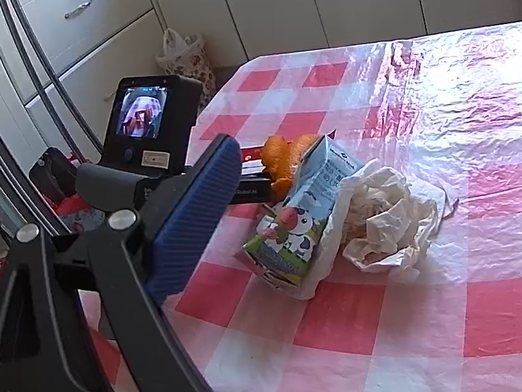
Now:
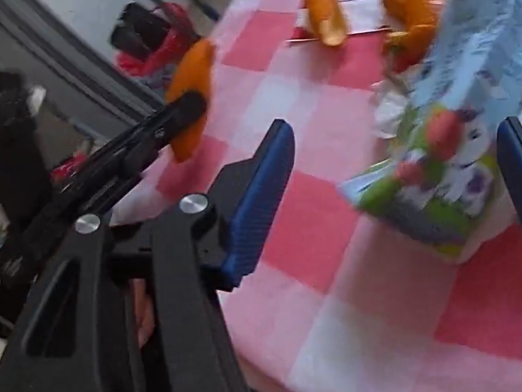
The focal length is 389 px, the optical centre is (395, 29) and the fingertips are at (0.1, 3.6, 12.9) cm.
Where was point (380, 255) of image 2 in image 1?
[260, 302]
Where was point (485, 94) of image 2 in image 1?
[309, 203]
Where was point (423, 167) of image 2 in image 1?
[277, 231]
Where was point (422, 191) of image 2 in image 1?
[276, 243]
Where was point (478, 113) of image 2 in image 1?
[305, 211]
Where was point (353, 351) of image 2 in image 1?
[245, 358]
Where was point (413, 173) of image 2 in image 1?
[271, 233]
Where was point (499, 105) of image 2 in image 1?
[317, 209]
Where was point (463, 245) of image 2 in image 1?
[304, 279]
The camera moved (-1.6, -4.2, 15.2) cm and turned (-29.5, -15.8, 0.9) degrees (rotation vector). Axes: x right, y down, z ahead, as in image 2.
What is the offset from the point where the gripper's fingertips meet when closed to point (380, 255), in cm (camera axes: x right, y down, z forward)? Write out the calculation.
Same point in image 1: (260, 302)
Lens distortion: too large to triangulate
Estimated depth ≈ 15.9 cm
Right of the camera ≈ -0.7 cm
Down from the camera ≈ 10.5 cm
Offset = (right, down, depth) − fingertips = (-0.7, 10.5, 15.9) − (0.1, 3.6, 12.9) = (-0.8, 6.9, 3.0) cm
Would the fingertips close on that exact spot? no
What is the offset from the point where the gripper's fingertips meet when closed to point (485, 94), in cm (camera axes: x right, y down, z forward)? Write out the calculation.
Same point in image 1: (309, 203)
Lens distortion: too large to triangulate
Estimated depth ≈ 13.2 cm
Right of the camera = (x − centre x) × depth / focal length = (485 − 395) × 13.2 / 389 = 3.1 cm
Down from the camera = (y − centre y) × depth / focal length = (94 − 29) × 13.2 / 389 = 2.2 cm
Offset = (right, down, depth) − fingertips = (3.1, 2.2, 13.2) − (0.1, 3.6, 12.9) = (3.0, -1.4, 0.3) cm
Would the fingertips close on that exact spot? maybe
